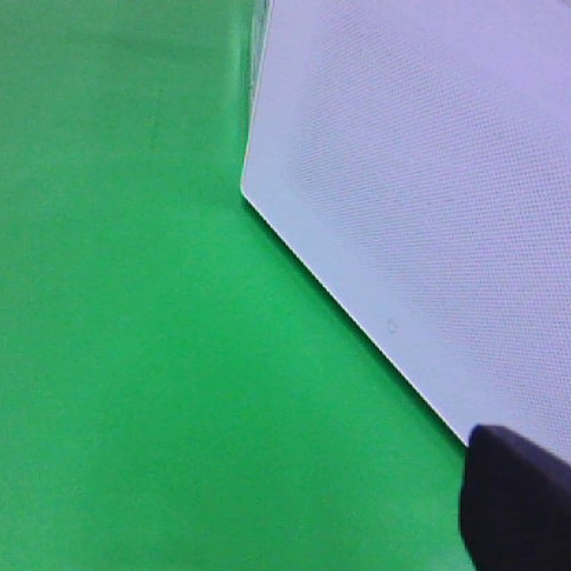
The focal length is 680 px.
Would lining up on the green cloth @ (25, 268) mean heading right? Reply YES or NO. NO.
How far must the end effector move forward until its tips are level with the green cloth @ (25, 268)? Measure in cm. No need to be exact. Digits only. 36
